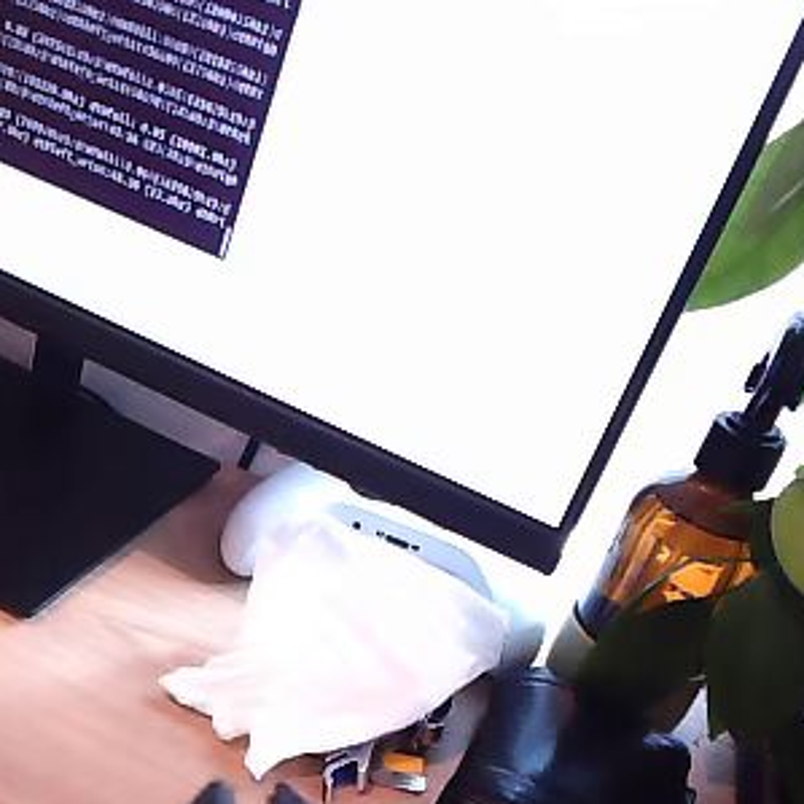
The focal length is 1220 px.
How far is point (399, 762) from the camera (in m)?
0.50
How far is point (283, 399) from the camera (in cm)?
46.4
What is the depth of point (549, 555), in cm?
44.0
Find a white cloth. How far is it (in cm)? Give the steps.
Position in the image: (358, 635)
Edges: (250, 738), (422, 560)
Apparent size = √((422 - 250)² + (738 - 560)²) = 248 px
Real size ≈ 10.1 cm
Distance from the camera = focal length · real size / apparent size = 1220 · 10.1 / 248 = 49.7 cm
